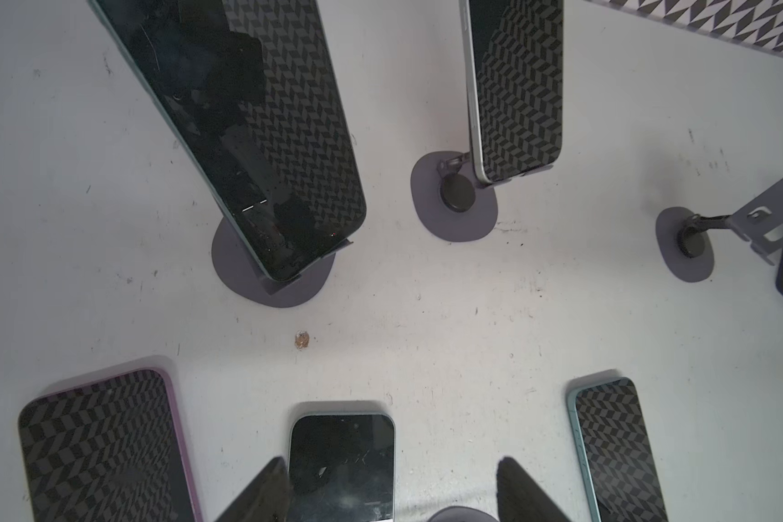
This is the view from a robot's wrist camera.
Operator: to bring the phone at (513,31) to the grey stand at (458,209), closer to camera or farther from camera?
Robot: farther
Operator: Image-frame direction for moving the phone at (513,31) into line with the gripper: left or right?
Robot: left
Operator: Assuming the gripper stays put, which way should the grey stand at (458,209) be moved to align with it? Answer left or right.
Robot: left
